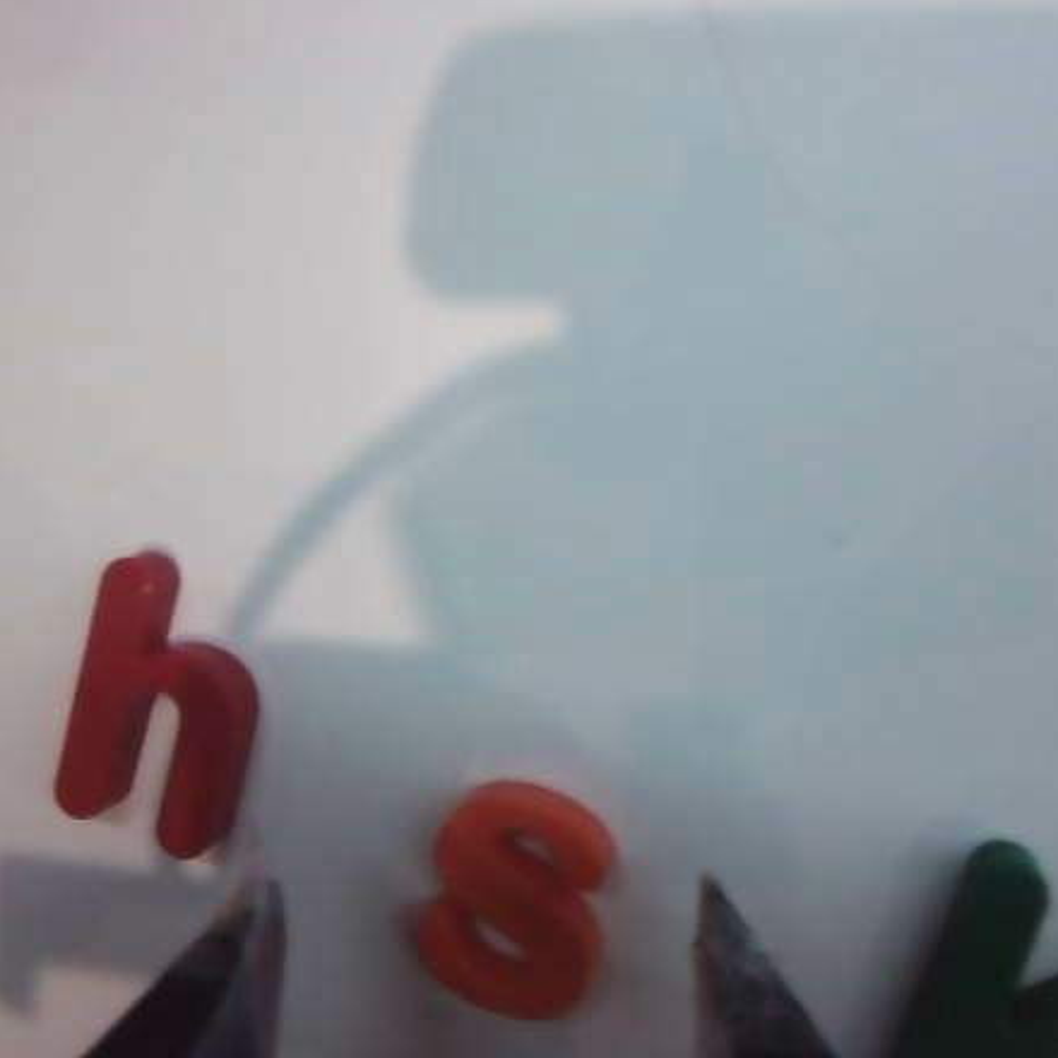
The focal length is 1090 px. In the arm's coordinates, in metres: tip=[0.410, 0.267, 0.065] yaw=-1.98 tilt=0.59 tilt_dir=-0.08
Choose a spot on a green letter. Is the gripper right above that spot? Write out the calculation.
Green letter: pixel (1015, 972)
Where the gripper would land: (547, 828)
Offset right in the image: about 0.047 m
Offset up in the image: about -0.010 m
Image right, in the arm's axes = (cos(yaw), sin(yaw)) = (cos(-1.98), sin(-1.98)) = (-0.398, -0.917)
Image up, in the arm's axes = (-sin(yaw), cos(yaw)) = (0.917, -0.398)
Move = offset right * image right + offset up * image up = 0.047 * (-0.398, -0.917) + (-0.010) * (0.917, -0.398) = (-0.028, -0.039) m
Target = tip + move = (0.410, 0.267) + (-0.028, -0.039) = (0.382, 0.228) m
Distance to move = sqrt((-0.028)^2 + (-0.039)^2) = 0.048 m
Lined up (within 0.02 m)? 0.048 >= 0.02, so no
